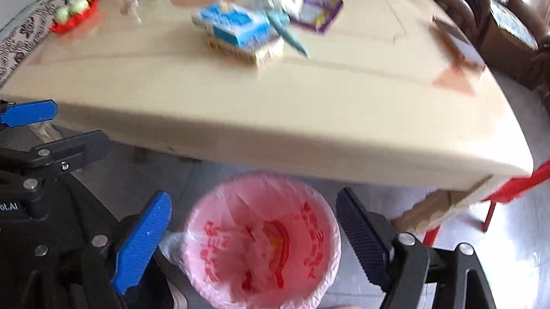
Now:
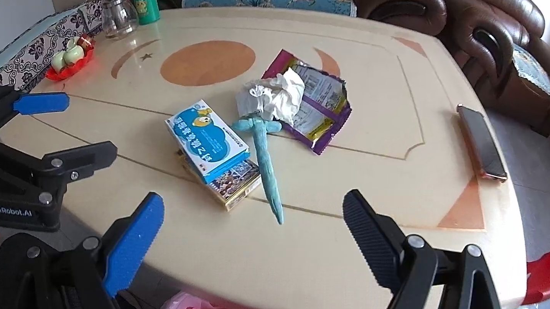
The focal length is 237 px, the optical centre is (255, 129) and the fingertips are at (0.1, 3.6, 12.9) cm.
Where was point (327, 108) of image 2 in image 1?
[324, 5]
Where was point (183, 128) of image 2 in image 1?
[209, 14]
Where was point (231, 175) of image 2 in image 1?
[256, 40]
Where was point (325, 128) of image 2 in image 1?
[325, 17]
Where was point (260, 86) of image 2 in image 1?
out of view
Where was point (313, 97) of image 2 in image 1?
out of view
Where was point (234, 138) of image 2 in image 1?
[256, 15]
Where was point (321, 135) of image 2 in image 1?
[322, 22]
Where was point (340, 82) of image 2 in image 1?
out of view
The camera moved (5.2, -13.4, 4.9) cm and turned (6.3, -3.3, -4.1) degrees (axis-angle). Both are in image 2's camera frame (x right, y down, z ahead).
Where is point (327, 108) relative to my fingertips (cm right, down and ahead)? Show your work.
Same point in image 1: (324, 5)
Lens distortion: too large to triangulate
Depth ~ 31.3 cm
Right of the camera ~ 9.8 cm
Down from the camera ~ -3.0 cm
Offset = (right, down, depth) - fingertips = (9.8, -3.0, 31.3) - (0.1, 3.6, 12.9) = (9.7, -6.6, 18.4) cm
Would the fingertips close on that exact spot? no
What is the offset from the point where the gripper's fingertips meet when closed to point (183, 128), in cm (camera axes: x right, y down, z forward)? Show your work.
Same point in image 1: (209, 14)
Lens distortion: too large to triangulate
Depth ~ 28.4 cm
Right of the camera ~ -9.0 cm
Down from the camera ~ -0.2 cm
Offset = (right, down, depth) - fingertips = (-9.0, -0.2, 28.4) - (0.1, 3.6, 12.9) = (-9.1, -3.8, 15.5) cm
Would the fingertips close on that exact spot? no
